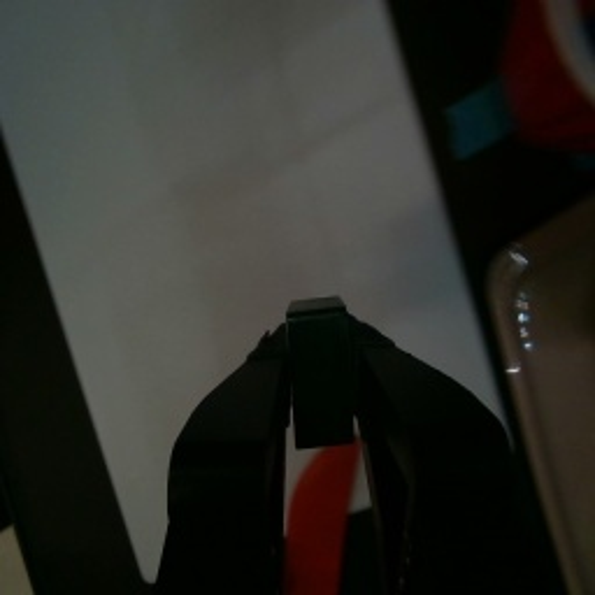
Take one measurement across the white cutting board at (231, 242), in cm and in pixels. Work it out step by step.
Actual size ≈ 27.2 cm
Opposite edges: (54, 296), (436, 180)
Size in the image = √((436 − 54)² + (296 − 180)²) = 399 px
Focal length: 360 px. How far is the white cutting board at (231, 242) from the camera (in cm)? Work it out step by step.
Depth = focal length × actual size ÷ size in the image = 360 × 27.2 ÷ 399 = 24.5 cm
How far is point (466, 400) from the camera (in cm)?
8.2
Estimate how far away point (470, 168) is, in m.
0.200
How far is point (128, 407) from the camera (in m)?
0.264
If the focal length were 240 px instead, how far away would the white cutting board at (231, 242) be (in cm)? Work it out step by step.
Depth = focal length × actual size ÷ size in the image = 240 × 27.2 ÷ 399 = 16.4 cm
